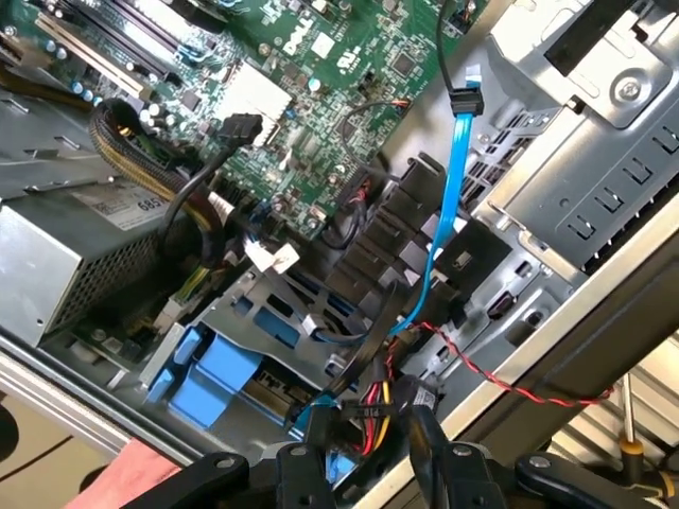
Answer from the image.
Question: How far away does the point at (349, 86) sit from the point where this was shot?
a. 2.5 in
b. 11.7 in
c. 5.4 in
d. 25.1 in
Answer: b.

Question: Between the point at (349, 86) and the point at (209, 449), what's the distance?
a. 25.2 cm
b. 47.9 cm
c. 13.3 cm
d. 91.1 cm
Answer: a.

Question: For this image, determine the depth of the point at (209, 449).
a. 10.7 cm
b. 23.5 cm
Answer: b.

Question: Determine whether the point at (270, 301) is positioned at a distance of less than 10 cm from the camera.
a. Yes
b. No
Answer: b.

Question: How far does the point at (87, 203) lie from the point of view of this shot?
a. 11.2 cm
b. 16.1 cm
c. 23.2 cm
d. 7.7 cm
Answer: c.

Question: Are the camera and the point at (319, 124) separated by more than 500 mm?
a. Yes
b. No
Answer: b.

